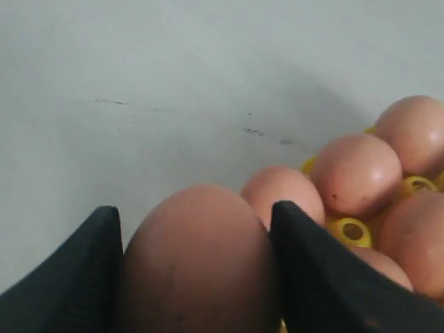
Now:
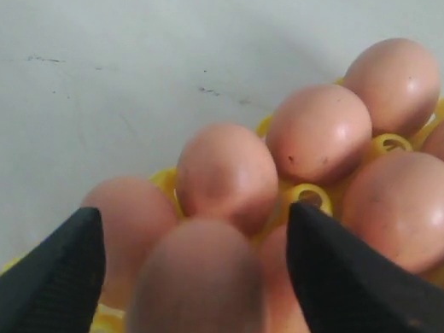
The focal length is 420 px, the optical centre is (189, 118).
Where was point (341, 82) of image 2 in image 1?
[372, 130]
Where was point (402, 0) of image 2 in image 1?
[423, 52]
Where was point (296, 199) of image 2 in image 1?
[341, 231]
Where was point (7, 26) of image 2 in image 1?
[74, 74]
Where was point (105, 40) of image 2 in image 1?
[160, 86]
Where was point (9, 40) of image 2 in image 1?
[77, 86]
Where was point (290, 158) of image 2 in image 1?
[334, 196]
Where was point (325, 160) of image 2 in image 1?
[364, 198]
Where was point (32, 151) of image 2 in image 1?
[103, 184]
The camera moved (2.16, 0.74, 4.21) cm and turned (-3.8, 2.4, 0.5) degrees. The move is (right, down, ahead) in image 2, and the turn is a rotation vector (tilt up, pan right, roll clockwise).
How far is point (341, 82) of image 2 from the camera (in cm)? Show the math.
Match in image 1: (372, 130)
Lens distortion: small
Without the rotation = (372, 130) rotated by (3.8, -2.4, -0.5) degrees = (351, 101)
Shift in y = 101 − 82 = 19 px
Pixels from centre = 101 − 118 = -17 px
Depth = (focal length × move down − pixels from centre × move ahead) ÷ shift = (420 × 0.74 − (-17) × 4.21) ÷ 19 = (310.8 − (-71.57)) ÷ 19 = 382.37 ÷ 19 = 20.1 cm
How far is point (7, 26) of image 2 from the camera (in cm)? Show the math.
Match in image 1: (74, 74)
Lens distortion: small
Without the rotation = (74, 74) rotated by (3.8, -2.4, -0.5) degrees = (53, 46)
Shift in x = 53 − 7 = 46 px
Pixels from centre = 53 − 189 = -136 px
Depth = (focal length × move right − pixels from centre × move ahead) ÷ shift = (420 × 2.16 − (-136) × 4.21) ÷ 46 = (907.2 − (-572.56)) ÷ 46 = 1479.76 ÷ 46 = 32.2 cm
